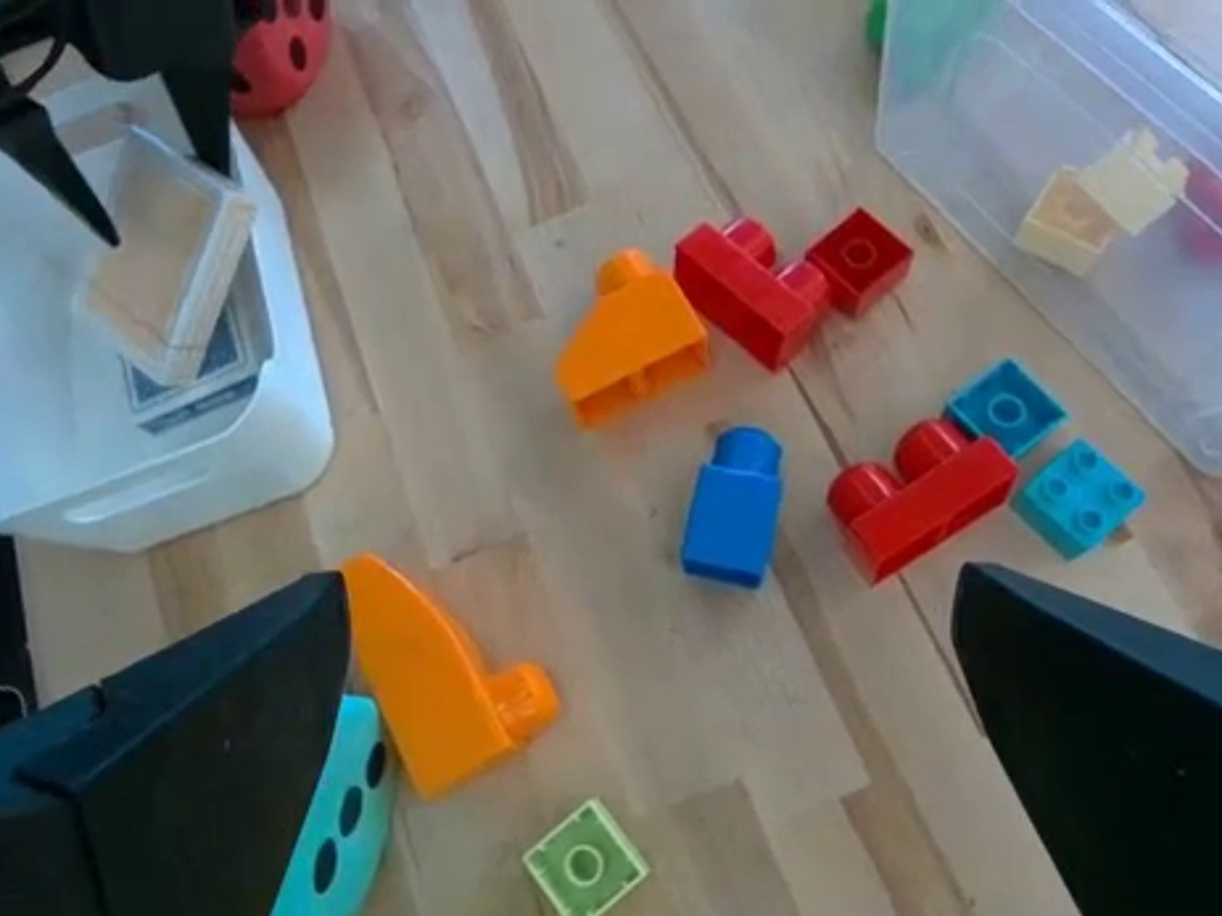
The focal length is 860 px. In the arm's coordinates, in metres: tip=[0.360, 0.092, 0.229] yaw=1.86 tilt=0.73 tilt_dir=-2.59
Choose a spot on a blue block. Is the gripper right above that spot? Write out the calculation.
Blue block: at (735, 508)
Spot straight below the gripper: (757, 725)
Offset right in the picture: about -0.003 m
Offset up in the picture: about 0.077 m
Picture right, in the arm's axes = (cos(yaw), sin(yaw)) = (cos(1.86), sin(1.86)) = (-0.285, 0.958)
Picture up, in the arm's axes = (-sin(yaw), cos(yaw)) = (-0.958, -0.285)
Move = offset right * picture right + offset up * picture up = -0.003 * (-0.285, 0.958) + 0.077 * (-0.958, -0.285) = (-0.073, -0.025) m
New position = tip + move = (0.360, 0.092) + (-0.073, -0.025) = (0.287, 0.067) m
Length of the move = sqrt((-0.073)^2 + (-0.025)^2) = 0.077 m
Lined up (within 0.02 m)? 0.077 >= 0.02, so no
